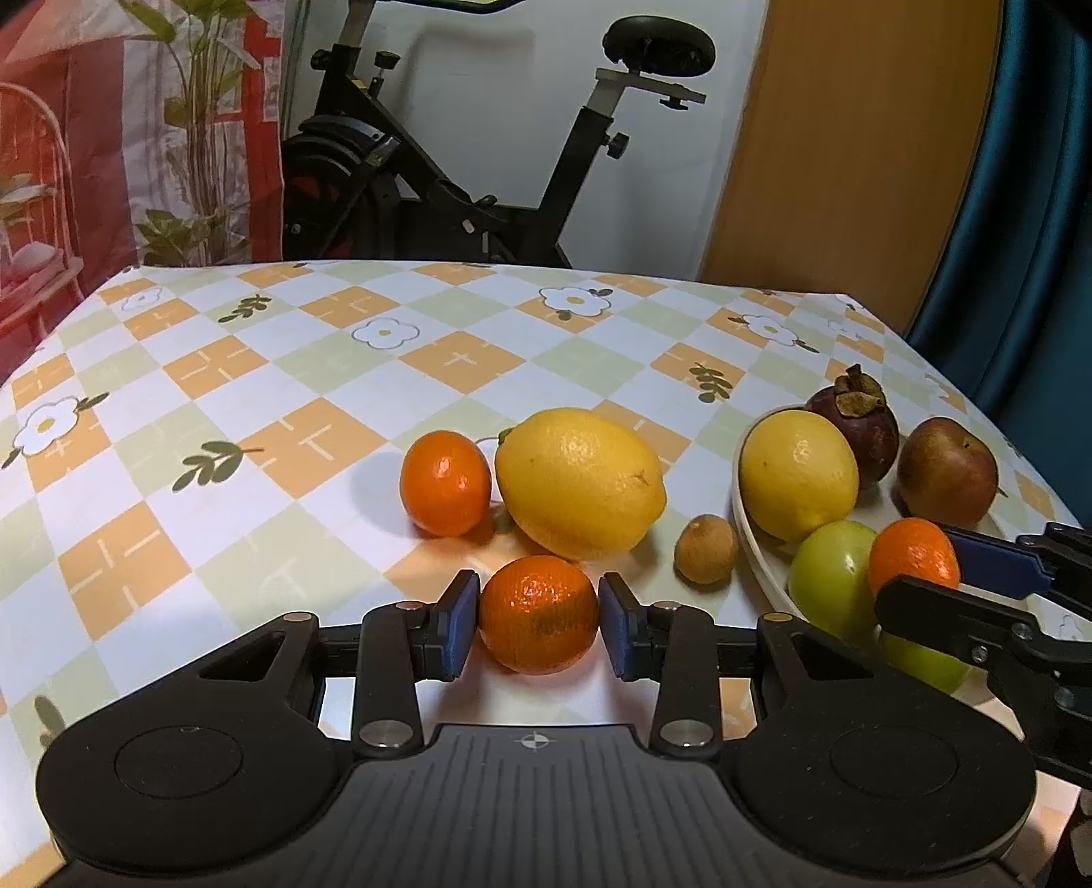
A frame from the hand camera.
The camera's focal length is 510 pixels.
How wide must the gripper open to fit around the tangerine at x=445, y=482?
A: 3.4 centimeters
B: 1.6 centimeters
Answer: A
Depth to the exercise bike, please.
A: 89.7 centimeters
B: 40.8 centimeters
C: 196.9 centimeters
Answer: A
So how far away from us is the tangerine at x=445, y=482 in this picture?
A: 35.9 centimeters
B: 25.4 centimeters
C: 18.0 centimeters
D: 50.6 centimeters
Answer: C
